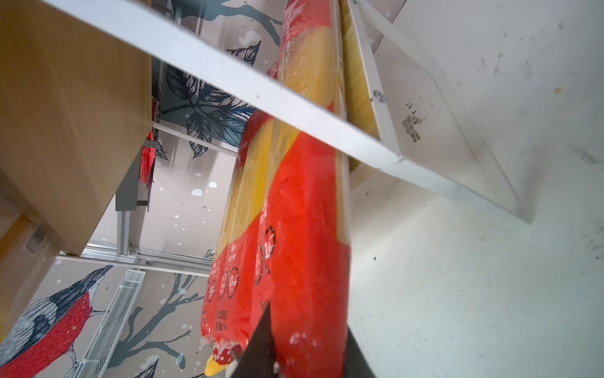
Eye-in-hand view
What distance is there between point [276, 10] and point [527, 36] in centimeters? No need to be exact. 38
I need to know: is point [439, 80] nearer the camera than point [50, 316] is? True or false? True.
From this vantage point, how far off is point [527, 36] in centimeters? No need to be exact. 20
